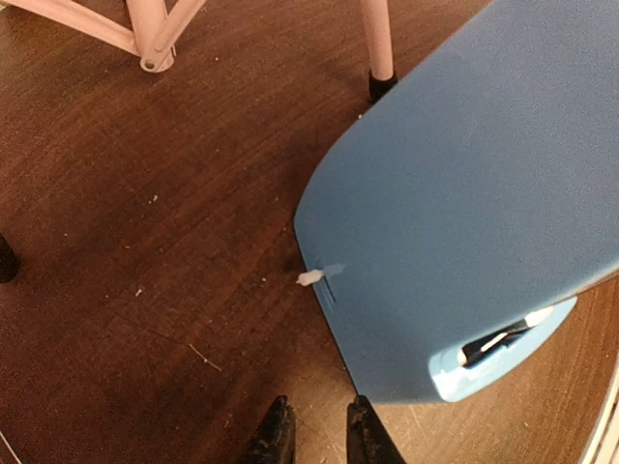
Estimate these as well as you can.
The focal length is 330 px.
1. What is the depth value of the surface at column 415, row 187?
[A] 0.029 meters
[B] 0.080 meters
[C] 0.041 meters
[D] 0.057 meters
[B] 0.080 meters
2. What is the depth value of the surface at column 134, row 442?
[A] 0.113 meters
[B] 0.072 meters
[A] 0.113 meters
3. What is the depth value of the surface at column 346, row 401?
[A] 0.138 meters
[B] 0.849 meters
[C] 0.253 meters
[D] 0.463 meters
[A] 0.138 meters
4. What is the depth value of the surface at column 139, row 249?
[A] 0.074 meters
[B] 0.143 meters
[B] 0.143 meters
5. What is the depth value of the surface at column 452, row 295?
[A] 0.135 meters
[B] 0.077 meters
[B] 0.077 meters
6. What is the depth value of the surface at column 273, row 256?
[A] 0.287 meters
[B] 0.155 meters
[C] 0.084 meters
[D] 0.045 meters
[B] 0.155 meters
